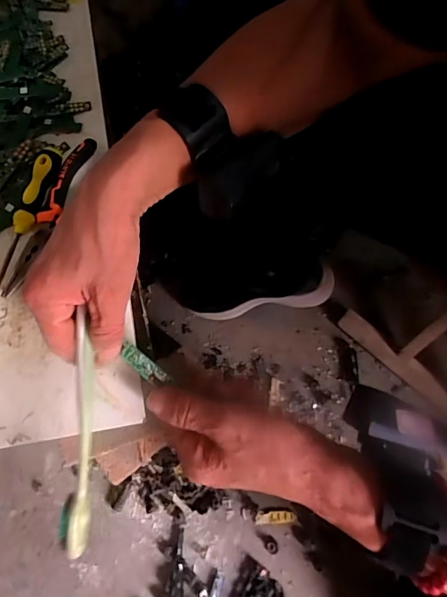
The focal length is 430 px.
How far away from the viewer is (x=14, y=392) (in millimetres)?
325

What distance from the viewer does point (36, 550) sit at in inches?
26.75

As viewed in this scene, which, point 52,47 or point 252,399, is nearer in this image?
point 252,399

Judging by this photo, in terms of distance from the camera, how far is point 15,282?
0.337 meters

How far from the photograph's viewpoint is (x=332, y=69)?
28.7 cm

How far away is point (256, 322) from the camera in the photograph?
0.790 meters

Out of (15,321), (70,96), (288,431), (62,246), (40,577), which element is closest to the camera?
(62,246)

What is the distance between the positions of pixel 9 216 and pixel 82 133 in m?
0.108

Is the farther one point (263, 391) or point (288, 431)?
point (263, 391)

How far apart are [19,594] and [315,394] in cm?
53.0

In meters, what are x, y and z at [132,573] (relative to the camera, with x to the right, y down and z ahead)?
(-0.143, 0.388, 0.687)

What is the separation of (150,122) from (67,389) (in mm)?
207

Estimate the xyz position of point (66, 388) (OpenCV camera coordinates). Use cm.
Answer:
(-12.3, 6.5, 33.0)

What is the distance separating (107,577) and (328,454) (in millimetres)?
546

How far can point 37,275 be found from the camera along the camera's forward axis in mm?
257

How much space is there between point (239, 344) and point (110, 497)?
1.030ft

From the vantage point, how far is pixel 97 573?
0.683 metres

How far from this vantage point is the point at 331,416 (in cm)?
75.6

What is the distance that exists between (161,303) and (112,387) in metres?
0.470

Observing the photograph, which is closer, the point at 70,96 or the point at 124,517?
the point at 70,96

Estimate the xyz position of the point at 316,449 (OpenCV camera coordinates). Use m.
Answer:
(0.052, 0.087, 0.294)

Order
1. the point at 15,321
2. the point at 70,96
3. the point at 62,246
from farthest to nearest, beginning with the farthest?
the point at 70,96
the point at 15,321
the point at 62,246

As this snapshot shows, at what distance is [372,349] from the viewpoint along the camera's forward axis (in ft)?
2.548
